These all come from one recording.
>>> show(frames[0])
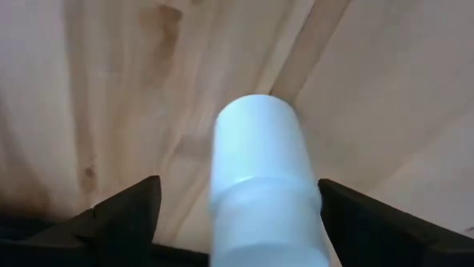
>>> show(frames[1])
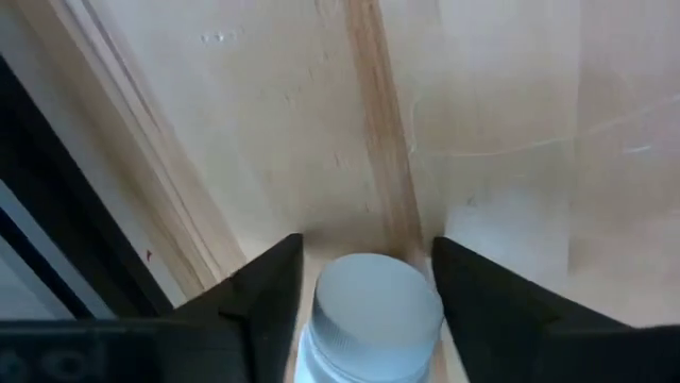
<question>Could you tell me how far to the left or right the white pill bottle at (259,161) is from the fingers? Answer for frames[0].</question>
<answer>0.004 m right</answer>
